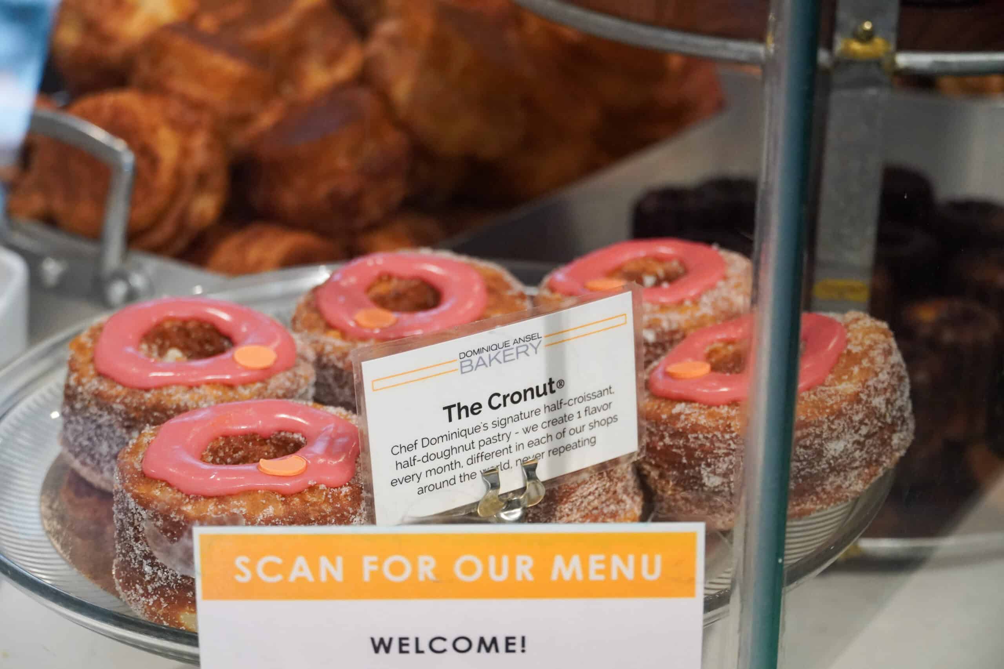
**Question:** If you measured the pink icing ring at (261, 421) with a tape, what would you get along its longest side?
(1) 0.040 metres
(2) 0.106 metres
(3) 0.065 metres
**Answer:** (3) 0.065 metres

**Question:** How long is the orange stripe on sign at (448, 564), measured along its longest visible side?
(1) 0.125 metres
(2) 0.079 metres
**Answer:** (1) 0.125 metres

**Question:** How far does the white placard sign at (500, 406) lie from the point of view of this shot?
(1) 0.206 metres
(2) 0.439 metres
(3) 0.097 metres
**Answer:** (2) 0.439 metres

